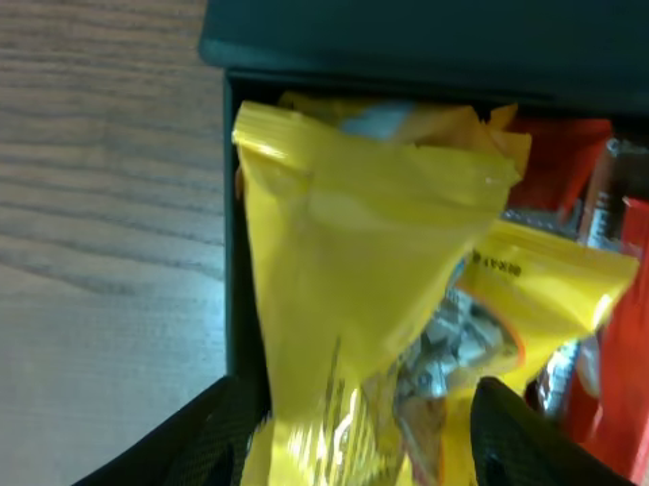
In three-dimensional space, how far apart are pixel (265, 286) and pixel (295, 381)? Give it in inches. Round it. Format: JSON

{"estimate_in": 1}

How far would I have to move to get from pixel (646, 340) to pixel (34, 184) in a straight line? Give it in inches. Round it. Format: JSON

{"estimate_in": 10}

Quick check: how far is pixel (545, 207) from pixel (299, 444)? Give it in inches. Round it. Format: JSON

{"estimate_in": 4}

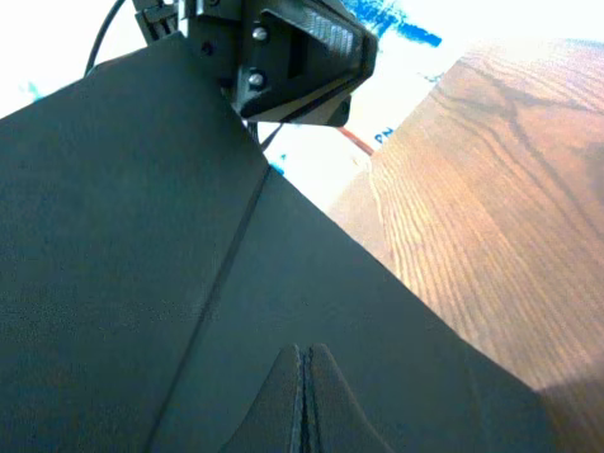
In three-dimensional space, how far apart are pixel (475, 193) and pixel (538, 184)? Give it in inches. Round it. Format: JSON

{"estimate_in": 4}

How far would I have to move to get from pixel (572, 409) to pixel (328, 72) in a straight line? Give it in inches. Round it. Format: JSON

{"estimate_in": 11}

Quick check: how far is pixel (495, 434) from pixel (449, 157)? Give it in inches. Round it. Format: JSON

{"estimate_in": 18}

